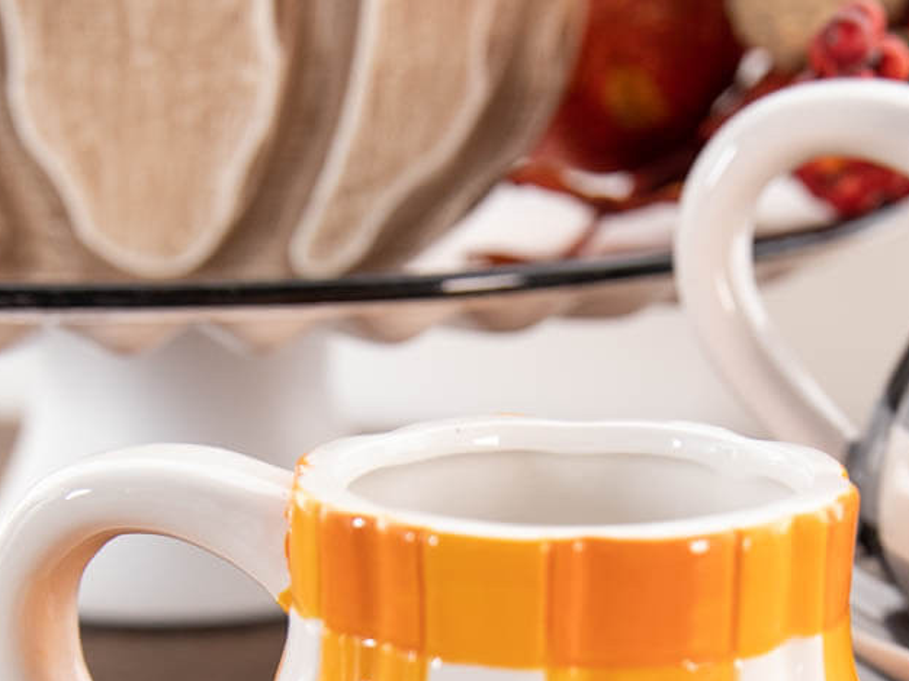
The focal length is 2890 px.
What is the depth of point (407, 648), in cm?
38.0
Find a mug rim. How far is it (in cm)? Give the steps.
Position in the image: (580, 437)
Edges: (295, 471), (848, 476)
Size in pixels = √((848 − 295)² + (476 − 471)²) = 553 px
Physical size ≈ 7.8 cm
Depth = focal length × physical size ÷ size in pixels = 2890 × 7.8 ÷ 553 = 40.8 cm
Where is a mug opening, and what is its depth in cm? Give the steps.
Position in the image: (571, 478)
Edges: (302, 475), (845, 478)
Size in pixels = √((845 − 302)² + (478 − 475)²) = 543 px
Physical size ≈ 7.9 cm
Depth = focal length × physical size ÷ size in pixels = 2890 × 7.9 ÷ 543 = 42.0 cm
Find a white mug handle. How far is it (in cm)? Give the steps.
Position in the image: (731, 215)
Edges: (723, 375), (876, 82)
Size in pixels = √((876 − 723)² + (375 − 82)²) = 331 px
Physical size ≈ 5.9 cm
Depth = focal length × physical size ÷ size in pixels = 2890 × 5.9 ÷ 331 = 51.5 cm
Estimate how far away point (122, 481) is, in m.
0.40
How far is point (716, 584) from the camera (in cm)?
37.6
